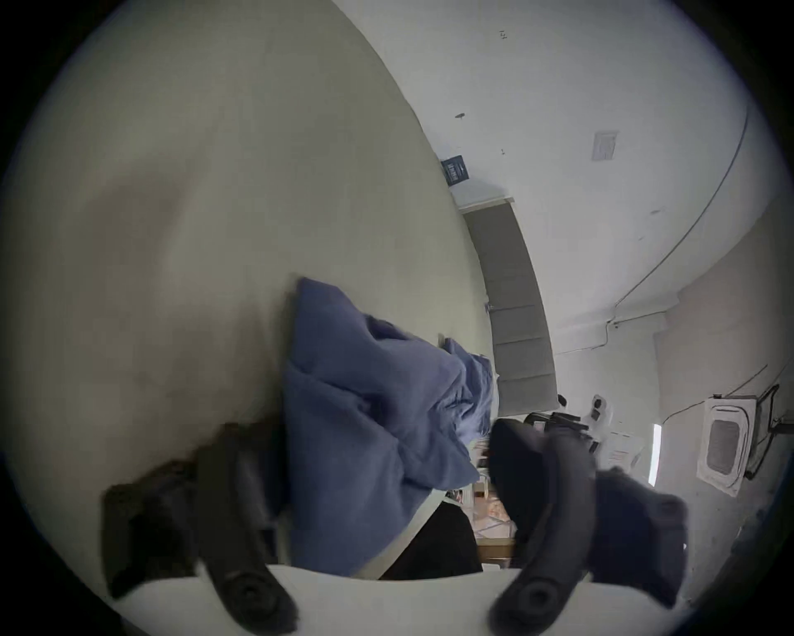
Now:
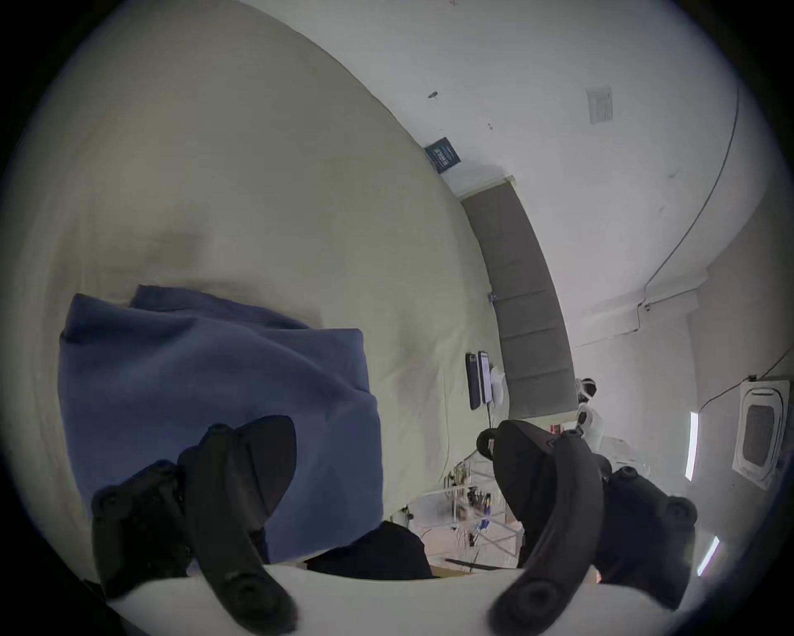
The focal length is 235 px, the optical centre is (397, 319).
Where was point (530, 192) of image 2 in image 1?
[524, 213]
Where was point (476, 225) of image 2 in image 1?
[476, 239]
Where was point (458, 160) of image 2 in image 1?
[466, 177]
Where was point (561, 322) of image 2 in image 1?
[546, 333]
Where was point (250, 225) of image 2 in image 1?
[389, 232]
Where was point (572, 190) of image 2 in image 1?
[562, 215]
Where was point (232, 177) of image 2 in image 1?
[370, 178]
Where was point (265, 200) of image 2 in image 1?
[391, 209]
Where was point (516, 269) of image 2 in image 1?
[510, 283]
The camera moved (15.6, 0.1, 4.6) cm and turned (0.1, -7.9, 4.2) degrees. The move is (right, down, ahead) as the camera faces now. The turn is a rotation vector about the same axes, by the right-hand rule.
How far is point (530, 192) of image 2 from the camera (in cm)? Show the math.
Match in image 1: (524, 213)
Lens distortion: too large to triangulate
Depth ≈ 116.9 cm
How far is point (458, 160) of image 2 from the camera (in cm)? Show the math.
Match in image 1: (466, 177)
Lens distortion: too large to triangulate
Depth ≈ 98.4 cm
